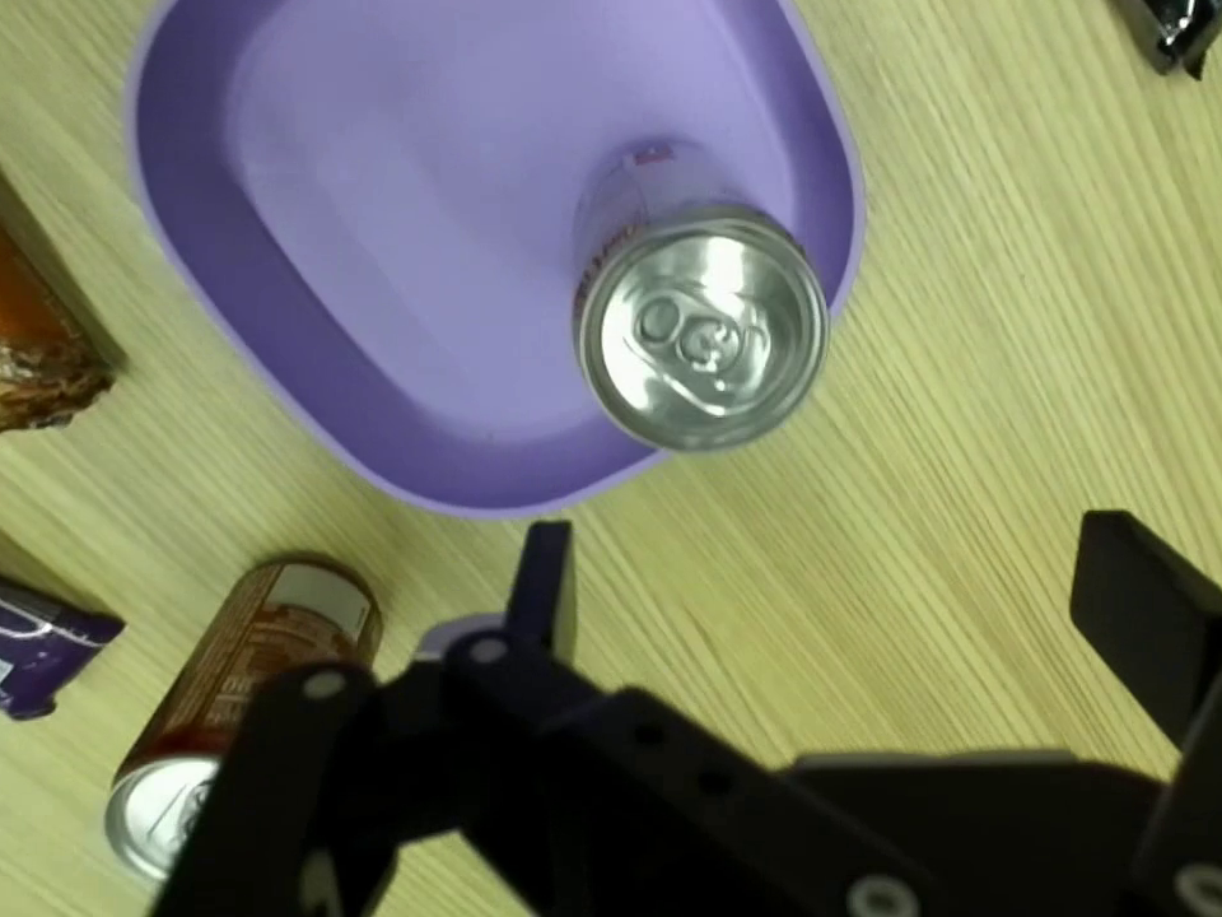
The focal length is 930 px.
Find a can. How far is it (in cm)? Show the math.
Location: (301, 615)
Opposite edges: (106, 828), (349, 575)
Size in pixels = sqrt((349 - 106)**2 + (828 - 575)**2) = 351 px
Actual size ~ 10.8 cm
Distance from the camera = focal length * actual size / size in pixels = 930 * 10.8 / 351 = 28.6 cm
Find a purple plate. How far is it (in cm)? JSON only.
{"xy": [373, 138], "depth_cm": 28.0}
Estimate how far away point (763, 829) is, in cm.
7.9
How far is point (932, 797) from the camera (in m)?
0.093
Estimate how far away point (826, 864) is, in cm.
7.4
